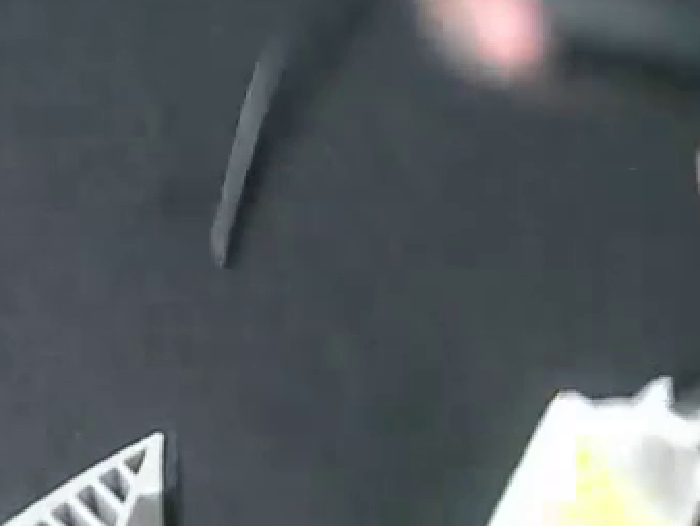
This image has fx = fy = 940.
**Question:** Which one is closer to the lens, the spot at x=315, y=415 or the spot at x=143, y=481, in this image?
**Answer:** the spot at x=143, y=481

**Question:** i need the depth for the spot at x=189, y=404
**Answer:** 199 millimeters

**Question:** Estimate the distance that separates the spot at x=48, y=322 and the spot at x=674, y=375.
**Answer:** 133 millimeters

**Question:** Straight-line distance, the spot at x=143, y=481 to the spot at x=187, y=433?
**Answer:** 89 millimeters

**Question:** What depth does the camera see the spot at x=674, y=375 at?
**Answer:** 201 millimeters

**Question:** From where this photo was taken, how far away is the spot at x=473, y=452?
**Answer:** 195 millimeters

